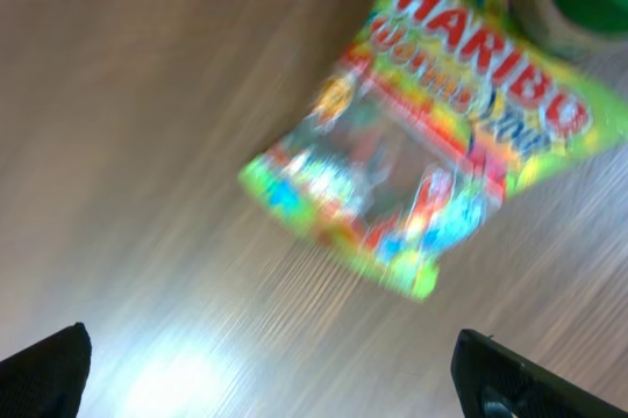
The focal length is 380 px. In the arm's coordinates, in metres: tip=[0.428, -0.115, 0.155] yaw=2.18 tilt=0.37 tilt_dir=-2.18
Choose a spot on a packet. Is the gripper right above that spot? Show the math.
Packet: at (350, 191)
Going straight down, the gripper lands at: (304, 238)
Error right in the picture: about 0.029 m
Error up in the picture: about 0.033 m
Picture right, in the arm's axes = (cos(yaw), sin(yaw)) = (cos(2.18), sin(2.18)) = (-0.572, 0.820)
Picture up, in the arm's axes = (-sin(yaw), cos(yaw)) = (-0.820, -0.572)
Move = error right * picture right + error up * picture up = 0.029 * (-0.572, 0.820) + 0.033 * (-0.820, -0.572) = (-0.044, 0.005) m
Target = tip + move = (0.428, -0.115) + (-0.044, 0.005) = (0.384, -0.110) m
Length of the move = sqrt((-0.044)^2 + 0.005^2) = 0.044 m
Lined up (within 0.02 m)? 0.044 >= 0.02, so no
